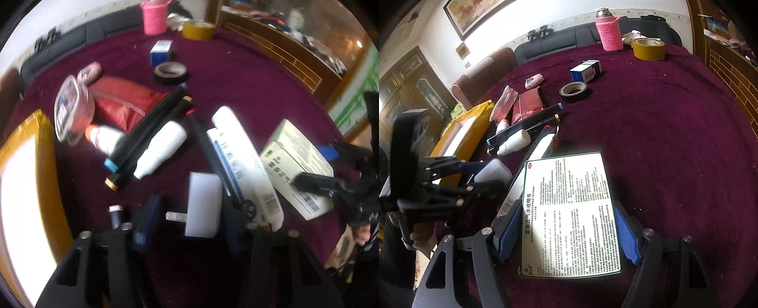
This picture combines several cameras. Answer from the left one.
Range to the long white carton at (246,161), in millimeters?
Its depth is about 128 mm.
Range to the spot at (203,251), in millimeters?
Its depth is about 116 mm.
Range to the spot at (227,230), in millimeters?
Its depth is about 80 mm.
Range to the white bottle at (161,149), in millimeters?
Its depth is about 142 mm.
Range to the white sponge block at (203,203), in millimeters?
Its depth is about 98 mm.
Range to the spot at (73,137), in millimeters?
Its depth is about 146 mm.
